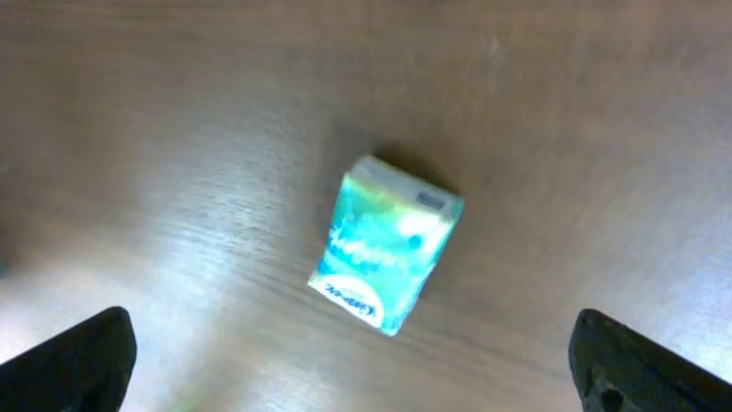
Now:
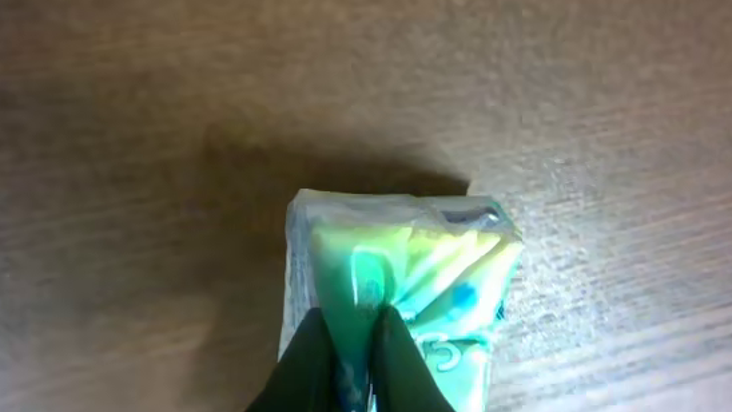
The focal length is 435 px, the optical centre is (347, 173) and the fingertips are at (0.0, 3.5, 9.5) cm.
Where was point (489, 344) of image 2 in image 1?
[424, 273]
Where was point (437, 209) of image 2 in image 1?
[421, 191]
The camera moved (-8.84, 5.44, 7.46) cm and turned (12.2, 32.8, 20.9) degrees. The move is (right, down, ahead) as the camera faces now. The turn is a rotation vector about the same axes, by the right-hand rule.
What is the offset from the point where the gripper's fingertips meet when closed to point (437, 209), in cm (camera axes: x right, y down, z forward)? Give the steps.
Same point in image 1: (421, 191)
Lens distortion: small
With the camera's turn undone = (421, 191) rotated by (-12.2, -32.8, -20.9) degrees = (185, 309)
Disparity in x = 185 - 437 = -252 px
Pixels from centre = 185 - 347 = -162 px
Depth = (focal length * move right - pixels from centre * move ahead) / disparity = (435 * (-8.84) - (-162) * 7.46) / (-252) = (-3845.4 - (-1208.52)) / (-252) = -2636.88 / (-252) = 10.5 cm
Right of the camera = (x - centre x) * depth / focal length = (437 - 347) * 10.5 / 435 = 2.2 cm
Down from the camera = (y - centre y) * depth / focal length = (209 - 173) * 10.5 / 435 = 0.9 cm
From the fingertips = (right, down, depth) - fingertips = (2.2, 0.9, 10.5) - (0.0, 3.5, 9.5) = (2.2, -2.6, 1.0) cm
Between the fingers? no
